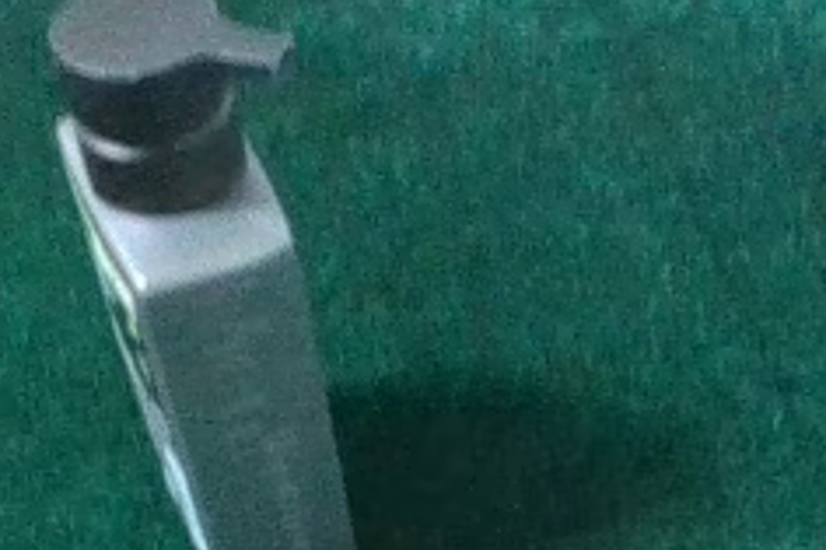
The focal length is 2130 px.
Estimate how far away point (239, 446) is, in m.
0.45
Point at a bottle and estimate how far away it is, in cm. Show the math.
Position in the image: (190, 246)
Edge pixels: (109, 301), (304, 276)
Apparent span = √((304 - 109)² + (301 - 276)²) = 197 px
True span ≈ 4.0 cm
Depth = focal length · true span / apparent span = 2130 · 4.0 / 197 = 43.2 cm
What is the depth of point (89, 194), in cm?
43.1
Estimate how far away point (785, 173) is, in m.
0.58
